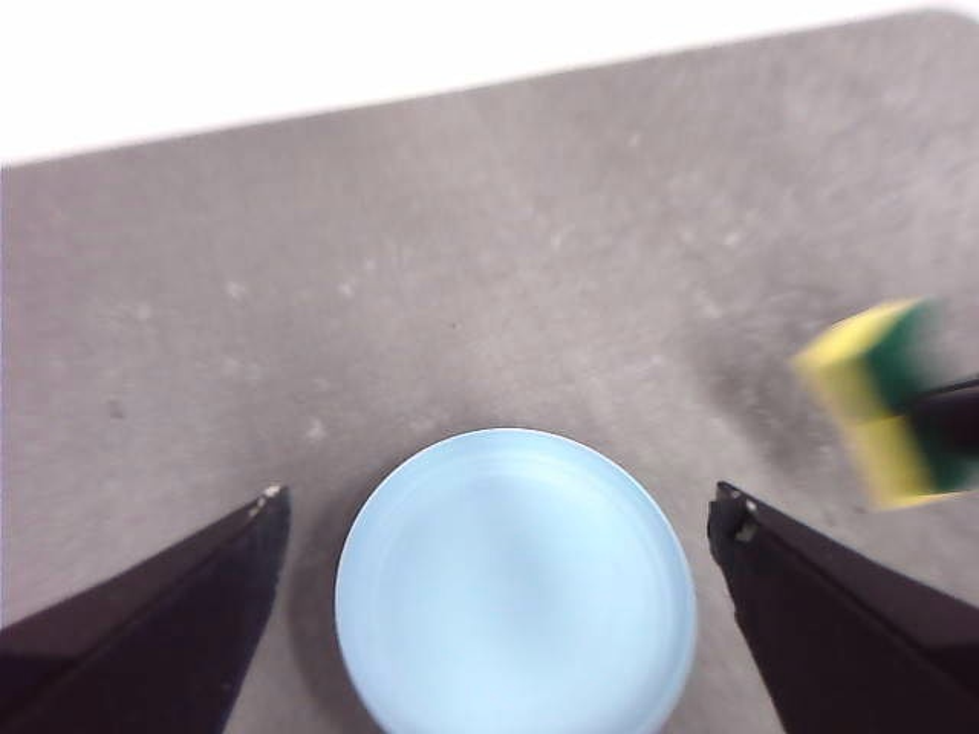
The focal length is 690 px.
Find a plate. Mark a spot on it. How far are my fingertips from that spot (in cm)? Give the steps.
Where the fingertips would meet: pixel (506, 534), depth ≈ 12.3 cm
Plate: pixel (514, 589), depth ≈ 41.1 cm
Forward = object depth - fingertip depth = 41.1 - 12.3 = 28.8 cm
Right of the fingertips ≈ 0.7 cm
Down from the fingertips ≈ 10.2 cm
Distance = sqrt(forward^2 + right^2 + down^2) = sqrt(28.8^2 + 0.7^2 + 10.2^2) = 30.6 cm
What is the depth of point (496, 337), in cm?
53.0
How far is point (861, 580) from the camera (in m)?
0.09
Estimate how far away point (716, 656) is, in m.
0.40
